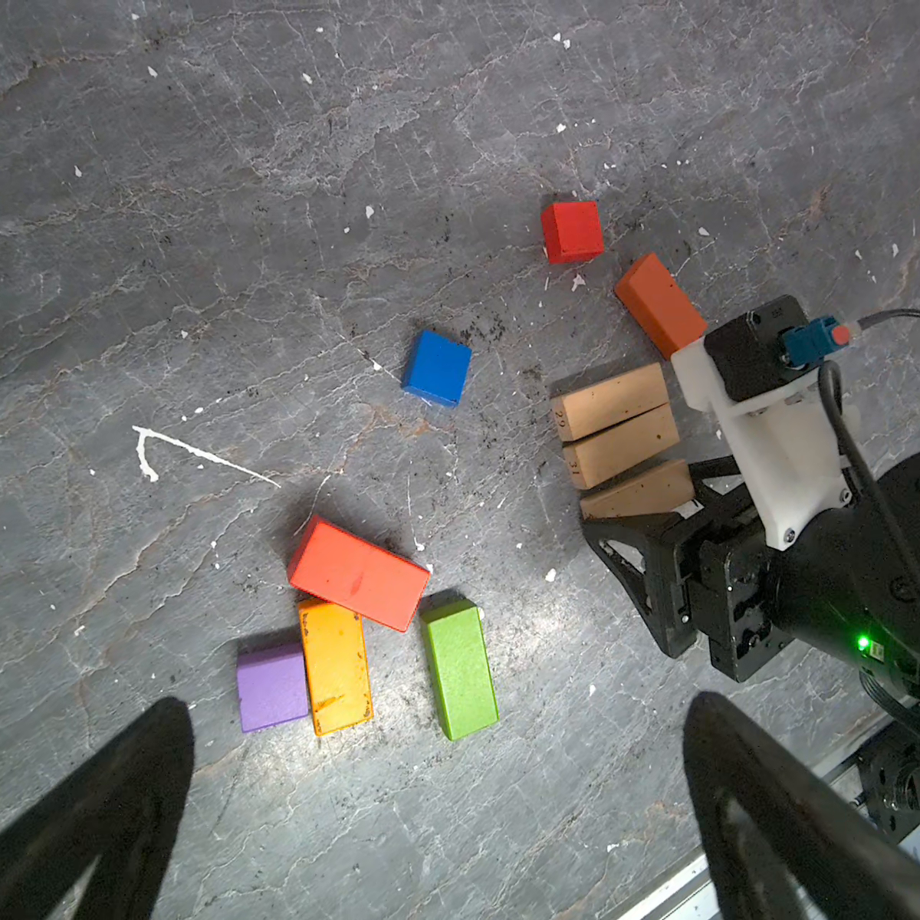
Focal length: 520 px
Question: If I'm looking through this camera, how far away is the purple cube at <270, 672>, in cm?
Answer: 24.0cm

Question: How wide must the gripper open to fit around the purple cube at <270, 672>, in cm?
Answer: 3.0cm

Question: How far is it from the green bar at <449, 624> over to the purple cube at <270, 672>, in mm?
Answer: 90mm

